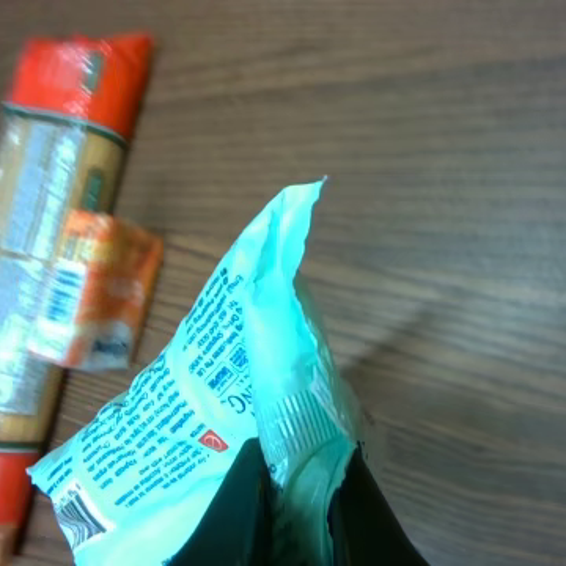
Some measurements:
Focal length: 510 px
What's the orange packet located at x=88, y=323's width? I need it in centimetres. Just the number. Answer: 5.3
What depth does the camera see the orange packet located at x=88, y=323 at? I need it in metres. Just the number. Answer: 0.242
